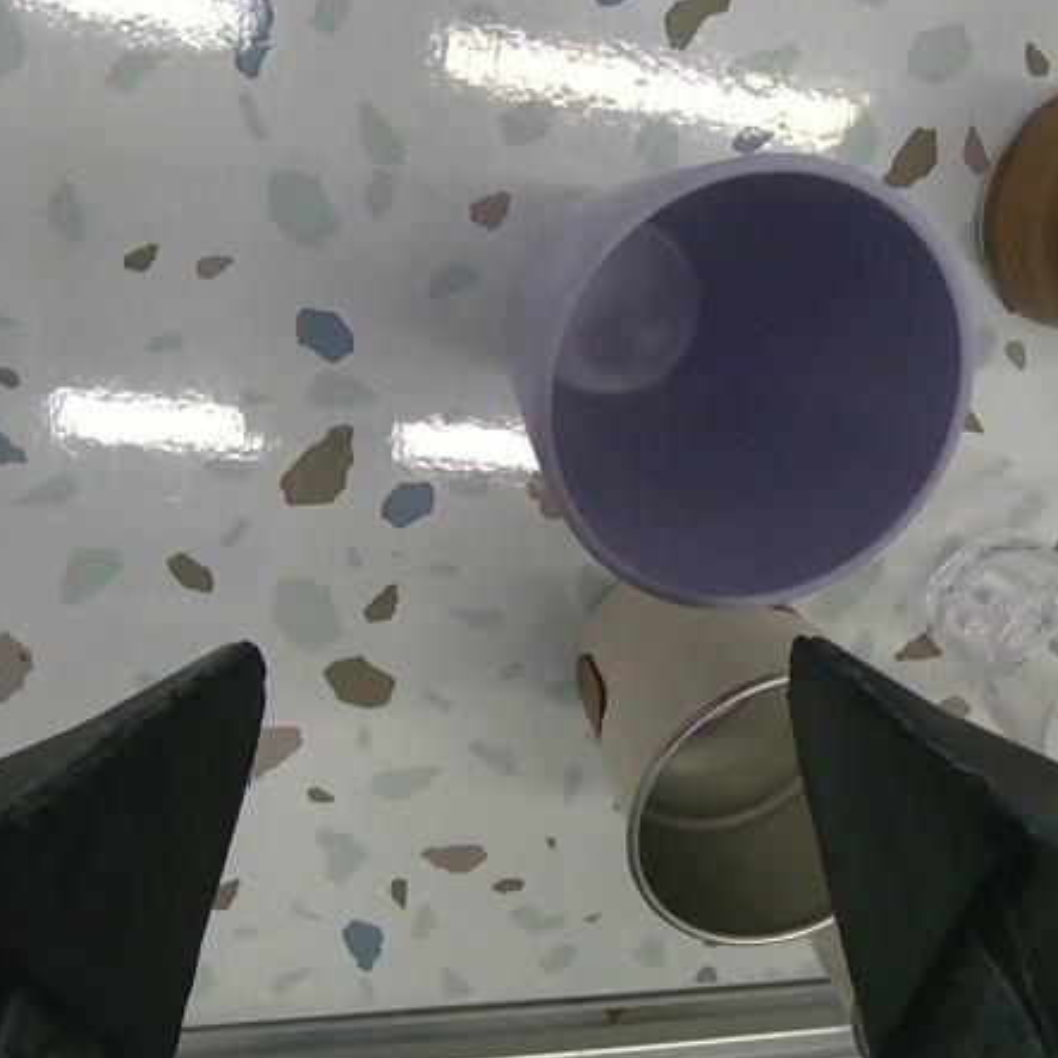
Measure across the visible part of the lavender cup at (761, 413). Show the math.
Physical span ≈ 7.6 cm
Opposite edges: (681, 171), (819, 585)
Span in pixels = sqrt((819 - 681)^2 + (585 - 171)^2) = 436 px
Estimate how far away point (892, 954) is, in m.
0.103
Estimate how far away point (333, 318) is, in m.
0.238
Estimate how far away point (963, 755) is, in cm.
9.4
